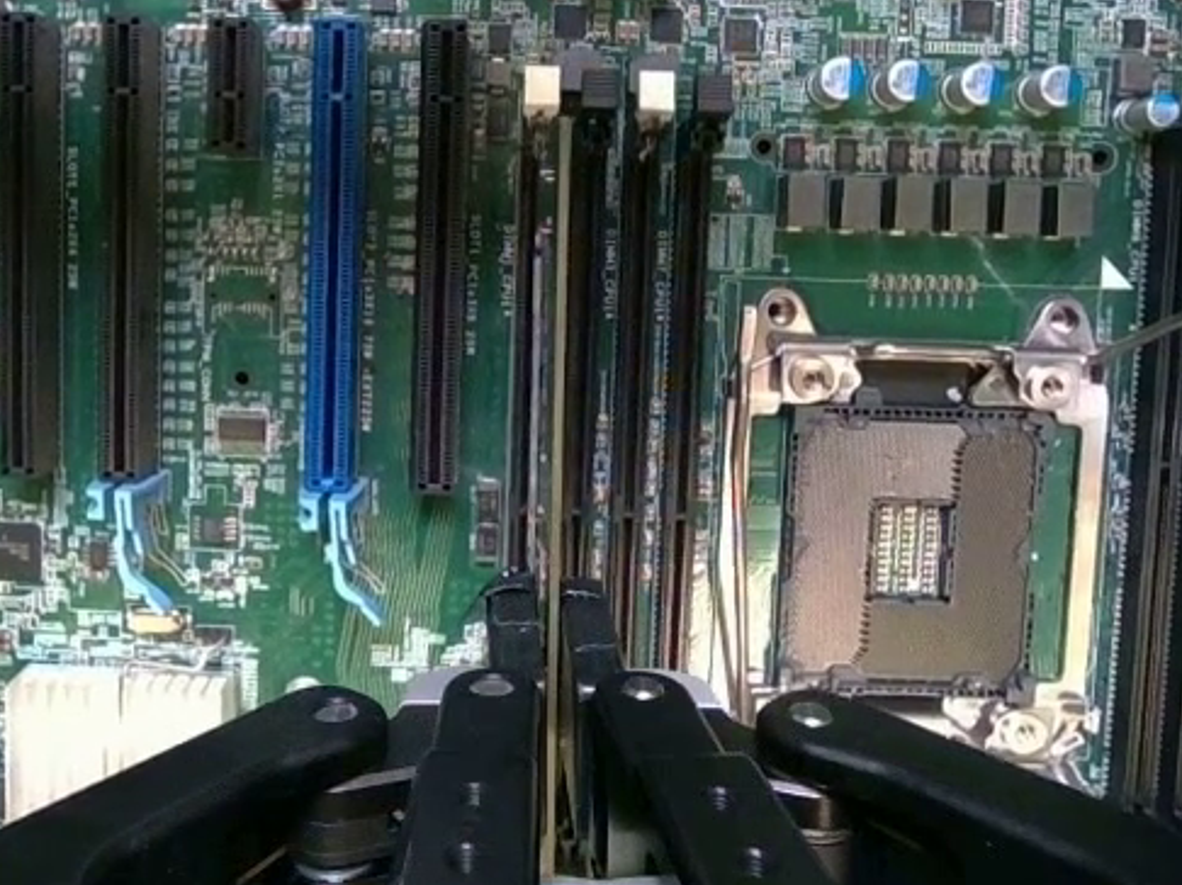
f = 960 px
Carrying the empty CPU socket near (908, 543) to the ram near (553, 341) means a horizontal move to the left in the frame.
In image terms, the vertical direction the empty CPU socket near (908, 543) must move to reach the ram near (553, 341) is up.
